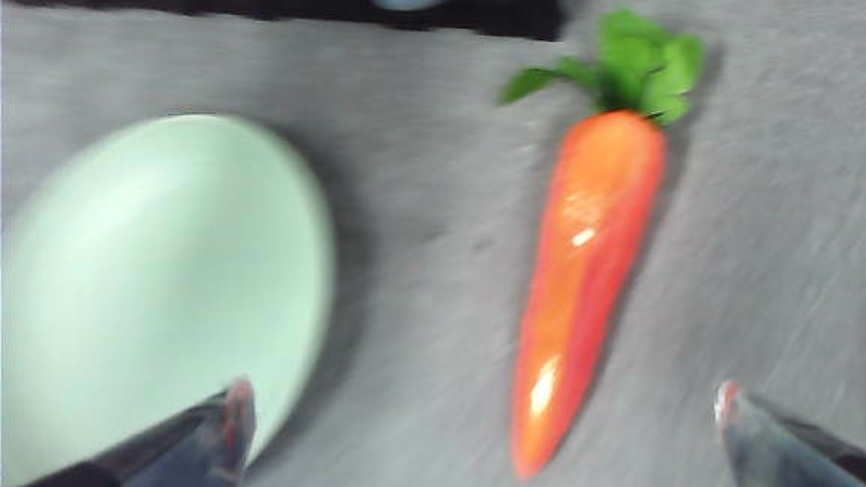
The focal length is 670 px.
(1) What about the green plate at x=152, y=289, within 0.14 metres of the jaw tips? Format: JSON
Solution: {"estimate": false}
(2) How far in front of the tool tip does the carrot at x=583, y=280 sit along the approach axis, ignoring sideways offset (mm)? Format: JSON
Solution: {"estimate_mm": 115}
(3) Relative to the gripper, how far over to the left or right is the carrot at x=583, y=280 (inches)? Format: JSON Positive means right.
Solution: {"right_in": 1.4}
